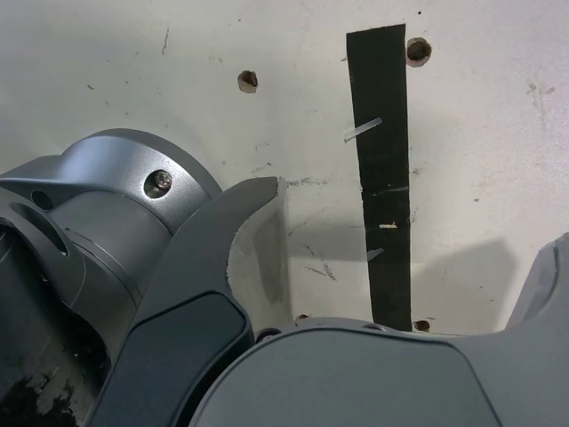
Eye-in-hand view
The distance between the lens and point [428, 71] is 12.4 cm.
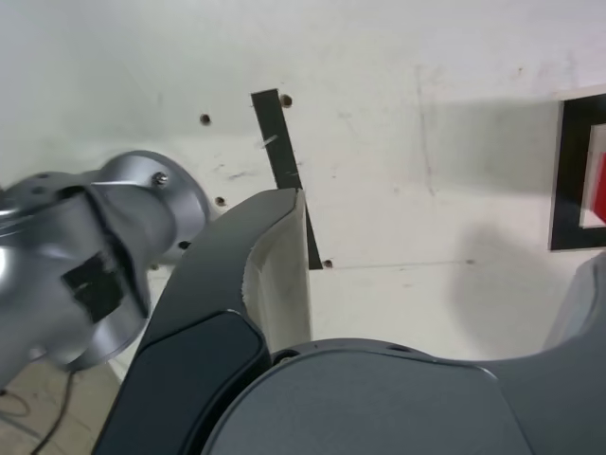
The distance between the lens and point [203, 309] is 7.4 cm.
